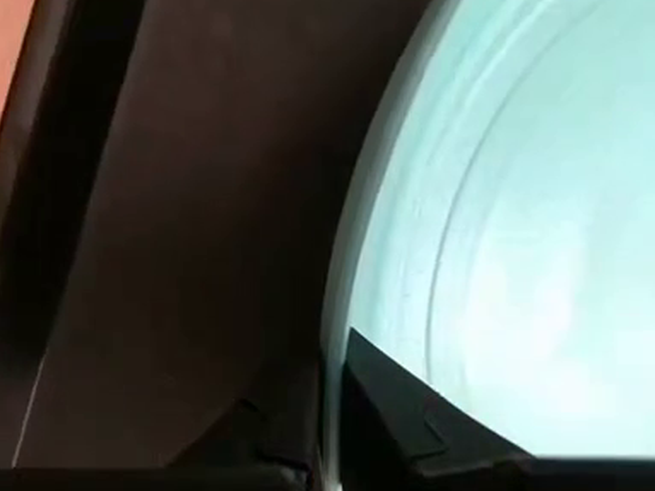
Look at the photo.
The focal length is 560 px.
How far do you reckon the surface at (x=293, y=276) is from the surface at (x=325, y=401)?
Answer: about 77mm
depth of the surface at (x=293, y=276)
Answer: about 166mm
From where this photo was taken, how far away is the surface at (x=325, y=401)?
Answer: about 91mm
